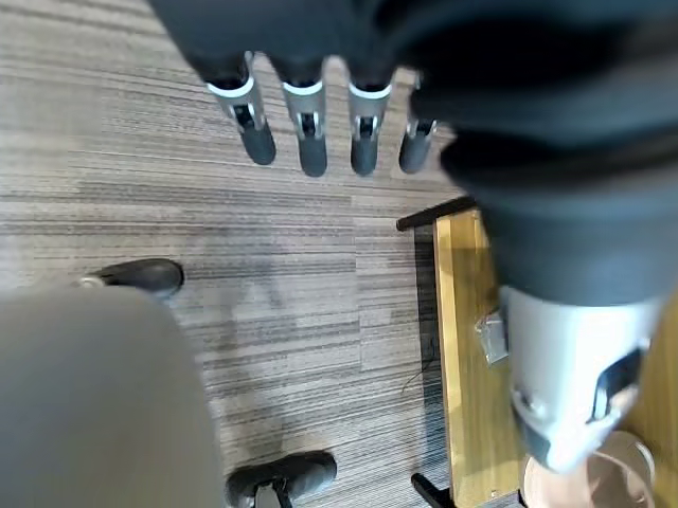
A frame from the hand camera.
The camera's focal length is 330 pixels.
[request] Tell me how far into the scene the surface at <270, 232> sits, measured from the camera. Report lengths in centimetres. Round it. Digits only.
[reply] 61
[request] Is the surface at <488, 102> nearer the camera than the surface at <204, 134> is?
[reply] Yes.
[request] I want to know how far the surface at <59, 232> is from the camera. Report lengths in centimetres. Round it. Digits only.
[reply] 50
[request] What's the distance to the surface at <458, 321> from the camera position? Report lengths in centimetres. Round it. Digits only.
[reply] 61
[request] Hey, which is nearer the camera, the surface at <270, 385> or the surface at <409, 457>?
[reply] surface at <270, 385>
